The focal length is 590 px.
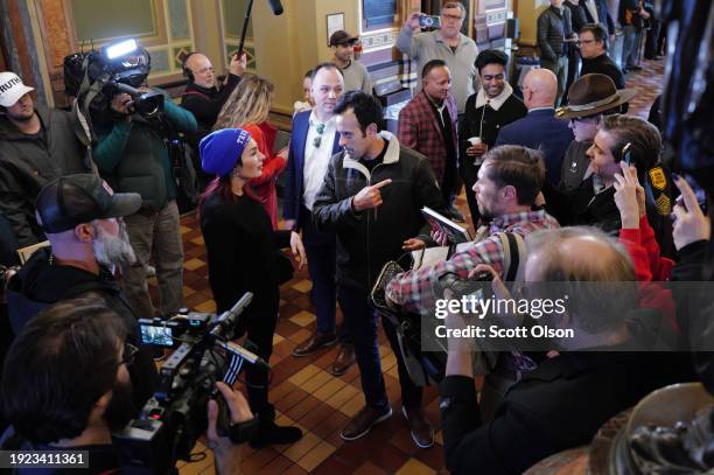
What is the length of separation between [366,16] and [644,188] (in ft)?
14.2

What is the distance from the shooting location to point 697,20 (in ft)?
1.76

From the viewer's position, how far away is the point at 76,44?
4836mm

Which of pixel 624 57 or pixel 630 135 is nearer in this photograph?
pixel 630 135

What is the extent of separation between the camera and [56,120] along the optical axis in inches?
117

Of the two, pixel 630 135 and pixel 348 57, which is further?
pixel 348 57

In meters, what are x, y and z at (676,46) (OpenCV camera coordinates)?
(0.30, -0.18, 0.56)

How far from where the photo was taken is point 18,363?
3.73ft

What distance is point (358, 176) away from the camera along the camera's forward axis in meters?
2.43

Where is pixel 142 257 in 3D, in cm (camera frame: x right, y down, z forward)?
(-117, 11, 322)

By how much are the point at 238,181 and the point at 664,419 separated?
1.81 m

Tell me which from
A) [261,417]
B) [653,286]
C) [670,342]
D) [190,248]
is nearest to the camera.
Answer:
[670,342]

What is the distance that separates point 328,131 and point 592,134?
4.04 ft

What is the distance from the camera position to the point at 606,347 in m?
1.16

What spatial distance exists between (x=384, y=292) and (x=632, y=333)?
828 mm

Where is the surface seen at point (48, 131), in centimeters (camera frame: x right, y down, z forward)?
(-153, -53, 293)

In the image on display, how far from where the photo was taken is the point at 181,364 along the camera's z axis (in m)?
1.30

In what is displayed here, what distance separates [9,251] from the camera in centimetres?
247

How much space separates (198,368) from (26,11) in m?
4.15

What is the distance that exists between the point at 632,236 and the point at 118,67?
2.53 metres

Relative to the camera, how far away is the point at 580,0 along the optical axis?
24.2 ft

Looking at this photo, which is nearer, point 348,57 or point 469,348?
point 469,348

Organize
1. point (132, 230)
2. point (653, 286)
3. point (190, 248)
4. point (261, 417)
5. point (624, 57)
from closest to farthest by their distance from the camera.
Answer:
point (653, 286), point (261, 417), point (132, 230), point (190, 248), point (624, 57)
